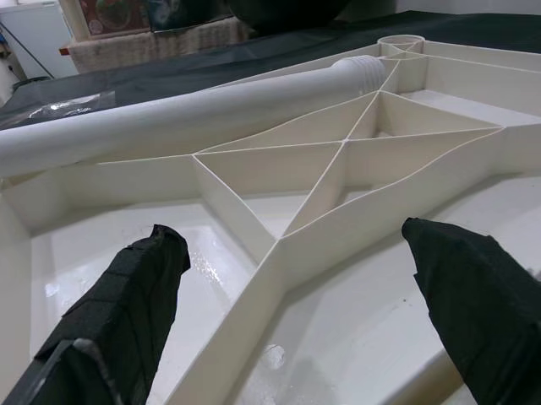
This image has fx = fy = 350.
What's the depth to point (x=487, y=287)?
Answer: Approximately 6.7 centimetres
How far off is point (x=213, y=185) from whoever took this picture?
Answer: Approximately 20.5 centimetres
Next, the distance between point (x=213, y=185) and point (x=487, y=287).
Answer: Approximately 16.0 centimetres
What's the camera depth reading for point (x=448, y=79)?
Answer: Approximately 34.1 centimetres
